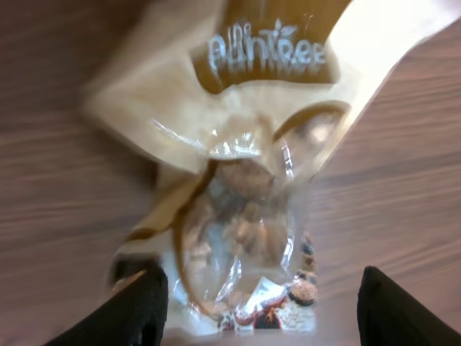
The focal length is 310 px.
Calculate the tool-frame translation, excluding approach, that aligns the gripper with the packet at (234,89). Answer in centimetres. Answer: Left by 1 centimetre and up by 5 centimetres.
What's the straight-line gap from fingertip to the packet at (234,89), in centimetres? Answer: 8 centimetres.
